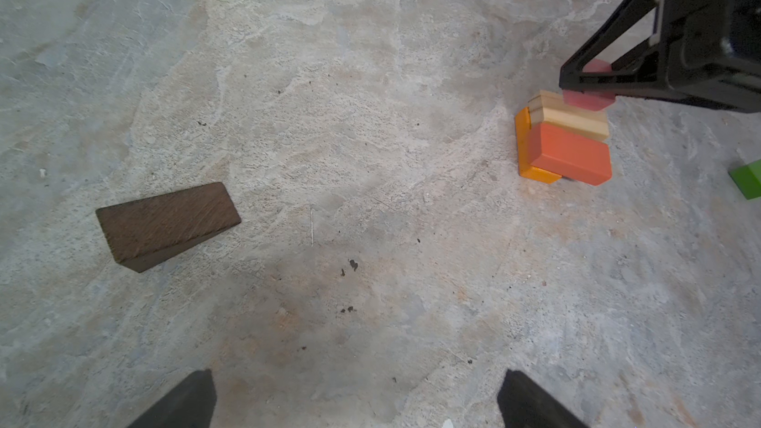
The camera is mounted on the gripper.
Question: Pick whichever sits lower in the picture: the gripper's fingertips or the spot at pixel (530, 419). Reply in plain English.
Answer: In the picture, the spot at pixel (530, 419) appears lower than the gripper's fingertips.

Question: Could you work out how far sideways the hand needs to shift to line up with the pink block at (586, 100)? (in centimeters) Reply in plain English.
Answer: The lateral shift required before the jaws line up with the pink block at (586, 100) is 16.6 centimeters right.

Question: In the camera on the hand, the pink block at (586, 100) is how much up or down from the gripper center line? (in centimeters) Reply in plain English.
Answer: The vertical component of the pink block at (586, 100)'s offset from the gripper axis, in the wrist image, is 5.6 centimeters up.

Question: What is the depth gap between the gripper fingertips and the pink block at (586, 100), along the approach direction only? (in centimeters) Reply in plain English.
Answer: Along the gripper's pointing direction, the pink block at (586, 100) lies ahead of the fingertips by 16.5 centimeters.

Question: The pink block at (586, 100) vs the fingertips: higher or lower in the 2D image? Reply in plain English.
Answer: In the 2D image, the pink block at (586, 100) appears higher than the fingertips.

